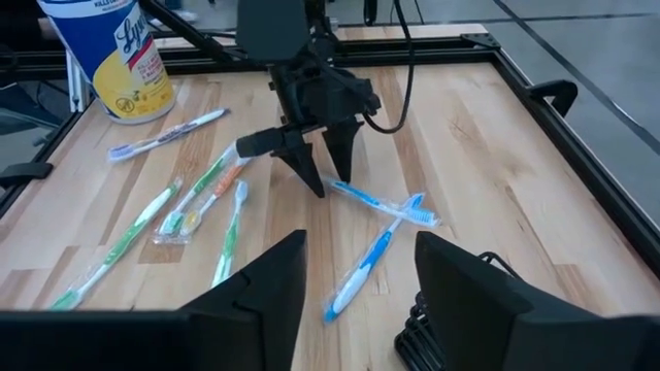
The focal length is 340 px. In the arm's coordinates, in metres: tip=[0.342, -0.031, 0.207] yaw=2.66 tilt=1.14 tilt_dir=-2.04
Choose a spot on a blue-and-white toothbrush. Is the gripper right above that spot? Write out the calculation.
Blue-and-white toothbrush: pixel (349, 290)
Where the gripper would land: below the picture
Gap right in the picture ~ 0.005 m
Gap up in the picture ~ 0.093 m
Picture right, in the arm's axes = (cos(yaw), sin(yaw)) = (cos(2.66), sin(2.66)) = (-0.886, 0.463)
Picture up, in the arm's axes = (-sin(yaw), cos(yaw)) = (-0.463, -0.886)
Move = gap right * picture right + gap up * picture up = 0.005 * (-0.886, 0.463) + 0.093 * (-0.463, -0.886) = (-0.047, -0.080) m
New position = tip + move = (0.342, -0.031) + (-0.047, -0.080) = (0.295, -0.111) m
Distance to move = sqrt((-0.047)**2 + (-0.080)**2) = 0.093 m
Lined up (within 0.02 m)? 0.093 >= 0.02, so no
